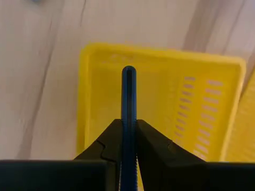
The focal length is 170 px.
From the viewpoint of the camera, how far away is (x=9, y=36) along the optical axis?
118 mm

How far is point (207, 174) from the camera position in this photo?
0.038m

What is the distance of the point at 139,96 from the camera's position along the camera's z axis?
0.153 m

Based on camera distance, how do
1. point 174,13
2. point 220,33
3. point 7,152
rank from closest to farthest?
1. point 7,152
2. point 174,13
3. point 220,33

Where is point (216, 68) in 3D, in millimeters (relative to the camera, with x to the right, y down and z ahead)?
(64, -20, 131)

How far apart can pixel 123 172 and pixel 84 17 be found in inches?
4.54

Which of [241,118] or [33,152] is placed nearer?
[33,152]

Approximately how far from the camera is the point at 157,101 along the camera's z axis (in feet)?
0.516

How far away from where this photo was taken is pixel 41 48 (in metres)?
0.127

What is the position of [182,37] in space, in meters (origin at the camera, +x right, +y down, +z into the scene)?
(0.052, -0.055, 0.168)

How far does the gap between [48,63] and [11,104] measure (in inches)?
1.69

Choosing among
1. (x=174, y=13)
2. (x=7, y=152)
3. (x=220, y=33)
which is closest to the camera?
(x=7, y=152)

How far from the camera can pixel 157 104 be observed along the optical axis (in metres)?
0.158

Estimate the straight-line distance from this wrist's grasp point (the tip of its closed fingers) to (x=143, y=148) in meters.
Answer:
0.028

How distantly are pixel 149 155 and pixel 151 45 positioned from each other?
0.362 feet

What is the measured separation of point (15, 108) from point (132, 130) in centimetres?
9.9

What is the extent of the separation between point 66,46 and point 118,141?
0.309 ft

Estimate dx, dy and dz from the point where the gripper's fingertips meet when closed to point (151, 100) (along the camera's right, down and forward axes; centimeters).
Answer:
(1.9, -1.4, 4.7)

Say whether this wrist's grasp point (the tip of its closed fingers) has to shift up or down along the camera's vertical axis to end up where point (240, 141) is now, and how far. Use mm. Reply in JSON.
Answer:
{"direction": "down", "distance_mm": 30}

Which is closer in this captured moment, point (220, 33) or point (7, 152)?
point (7, 152)

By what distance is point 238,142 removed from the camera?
0.626ft

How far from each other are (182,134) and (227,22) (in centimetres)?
12.2

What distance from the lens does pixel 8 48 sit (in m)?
0.119

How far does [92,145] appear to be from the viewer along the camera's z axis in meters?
0.070

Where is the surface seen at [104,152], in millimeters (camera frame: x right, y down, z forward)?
(-9, 21, 64)

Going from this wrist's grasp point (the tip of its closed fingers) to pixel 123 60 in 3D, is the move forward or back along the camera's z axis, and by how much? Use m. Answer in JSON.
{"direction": "forward", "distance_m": 0.025}

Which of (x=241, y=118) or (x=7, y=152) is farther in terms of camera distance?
(x=241, y=118)
